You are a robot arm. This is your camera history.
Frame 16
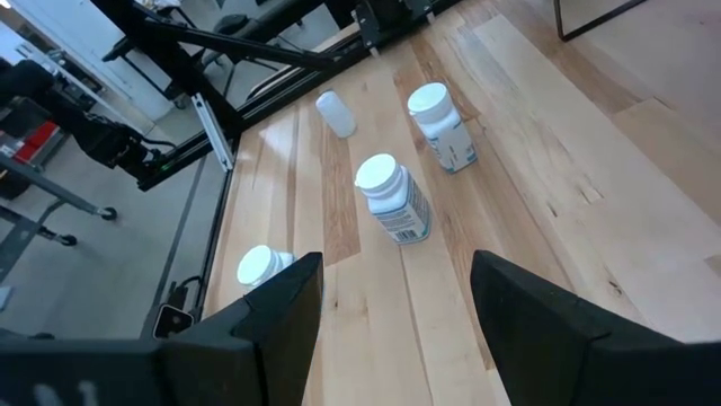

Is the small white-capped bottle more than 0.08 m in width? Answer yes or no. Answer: no
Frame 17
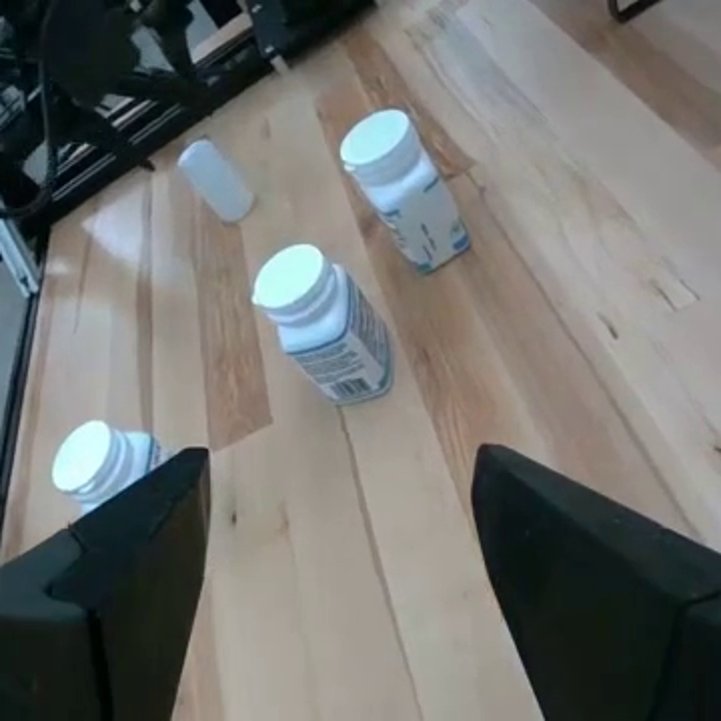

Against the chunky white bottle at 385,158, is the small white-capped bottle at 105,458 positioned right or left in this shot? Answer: left
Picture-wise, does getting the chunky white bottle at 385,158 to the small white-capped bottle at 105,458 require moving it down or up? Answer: down
